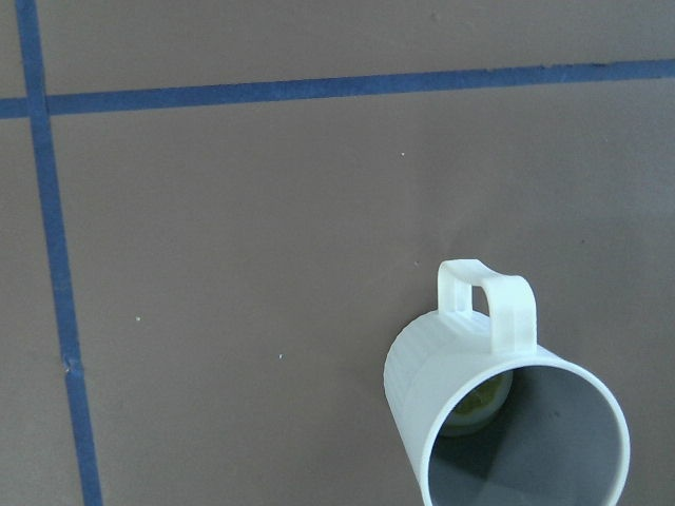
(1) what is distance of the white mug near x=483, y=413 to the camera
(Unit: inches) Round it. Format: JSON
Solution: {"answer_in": 10}
